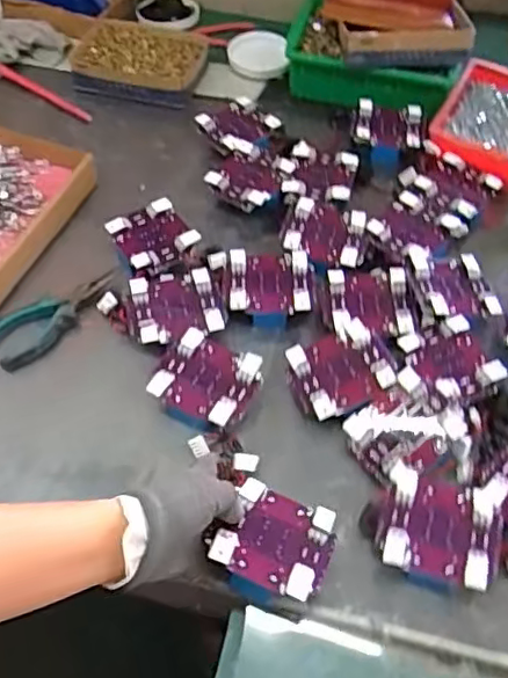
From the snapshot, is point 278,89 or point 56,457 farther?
point 278,89

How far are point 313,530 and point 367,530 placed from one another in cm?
5.7

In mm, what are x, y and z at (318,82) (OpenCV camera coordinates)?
(92, -365, 929)

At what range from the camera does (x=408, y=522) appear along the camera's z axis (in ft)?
1.869

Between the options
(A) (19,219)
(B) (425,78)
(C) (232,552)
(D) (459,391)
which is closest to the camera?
(C) (232,552)

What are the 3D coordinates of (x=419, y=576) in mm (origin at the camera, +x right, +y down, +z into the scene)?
(137, 196, 542)

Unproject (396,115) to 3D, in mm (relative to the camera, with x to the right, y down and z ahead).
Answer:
(195, -308, 891)

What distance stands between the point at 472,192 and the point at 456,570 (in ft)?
1.567

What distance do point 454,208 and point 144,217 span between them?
0.372 meters

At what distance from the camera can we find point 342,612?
55.4cm

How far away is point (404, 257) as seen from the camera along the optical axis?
74.5 cm

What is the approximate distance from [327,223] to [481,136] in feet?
0.937

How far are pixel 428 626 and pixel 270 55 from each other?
0.835m

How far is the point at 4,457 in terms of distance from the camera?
0.642 metres

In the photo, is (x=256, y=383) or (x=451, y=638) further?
(x=256, y=383)

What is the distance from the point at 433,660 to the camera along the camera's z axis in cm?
53.8

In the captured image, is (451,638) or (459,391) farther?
(459,391)

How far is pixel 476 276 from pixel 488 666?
396mm

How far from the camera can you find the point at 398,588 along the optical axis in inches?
22.14

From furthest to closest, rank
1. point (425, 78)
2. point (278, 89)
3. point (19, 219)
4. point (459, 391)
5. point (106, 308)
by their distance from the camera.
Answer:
point (278, 89) → point (425, 78) → point (19, 219) → point (106, 308) → point (459, 391)

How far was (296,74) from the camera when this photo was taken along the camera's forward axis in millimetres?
944

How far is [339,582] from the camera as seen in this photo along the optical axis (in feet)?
1.853

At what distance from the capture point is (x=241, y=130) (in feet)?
2.887
